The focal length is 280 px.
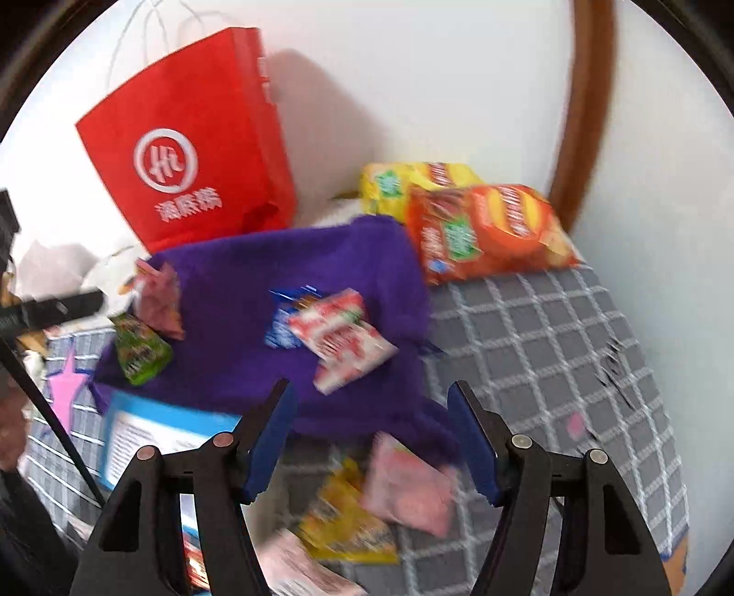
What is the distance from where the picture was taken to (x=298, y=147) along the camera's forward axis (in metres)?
0.347

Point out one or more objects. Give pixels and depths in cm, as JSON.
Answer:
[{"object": "counter", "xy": [551, 330], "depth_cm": 23.5}]

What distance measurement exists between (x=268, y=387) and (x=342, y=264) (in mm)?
142

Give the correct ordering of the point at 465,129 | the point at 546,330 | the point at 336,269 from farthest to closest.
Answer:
the point at 465,129 > the point at 336,269 > the point at 546,330

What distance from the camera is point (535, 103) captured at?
30.3 cm

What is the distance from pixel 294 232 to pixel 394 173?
14.3 cm

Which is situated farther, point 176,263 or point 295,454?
point 176,263

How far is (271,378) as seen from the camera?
0.733 feet

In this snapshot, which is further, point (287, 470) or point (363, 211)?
point (363, 211)

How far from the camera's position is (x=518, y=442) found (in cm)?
7.2

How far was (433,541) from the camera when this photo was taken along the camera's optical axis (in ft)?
0.464

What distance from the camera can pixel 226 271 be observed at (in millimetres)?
302

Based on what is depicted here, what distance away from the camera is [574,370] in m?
0.207

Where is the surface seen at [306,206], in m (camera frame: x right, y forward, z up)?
(-0.098, 0.391, 0.156)

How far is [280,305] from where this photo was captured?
0.827 ft

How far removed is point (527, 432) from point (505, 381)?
4.7 cm

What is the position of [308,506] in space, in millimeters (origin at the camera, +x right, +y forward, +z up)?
(-46, 163, -139)

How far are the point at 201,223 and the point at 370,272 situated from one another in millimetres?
221
